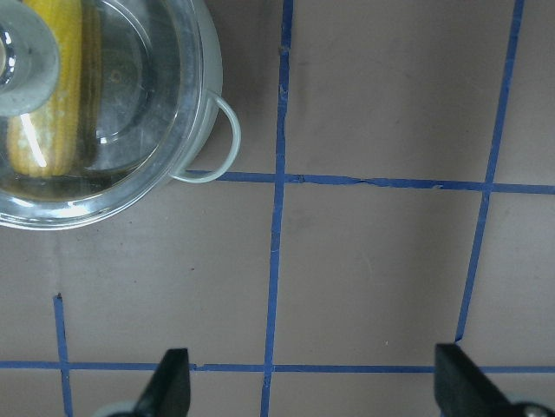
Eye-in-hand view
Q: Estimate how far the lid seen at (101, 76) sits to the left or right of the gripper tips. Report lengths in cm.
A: 17.4 cm to the left.
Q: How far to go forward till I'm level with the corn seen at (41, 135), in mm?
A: 178 mm.
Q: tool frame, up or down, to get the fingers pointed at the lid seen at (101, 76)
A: Up.
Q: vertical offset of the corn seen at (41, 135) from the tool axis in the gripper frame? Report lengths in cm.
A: 10.3 cm up.
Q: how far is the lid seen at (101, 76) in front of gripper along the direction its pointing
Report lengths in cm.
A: 21.7 cm.
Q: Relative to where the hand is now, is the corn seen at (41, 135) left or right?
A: Left.
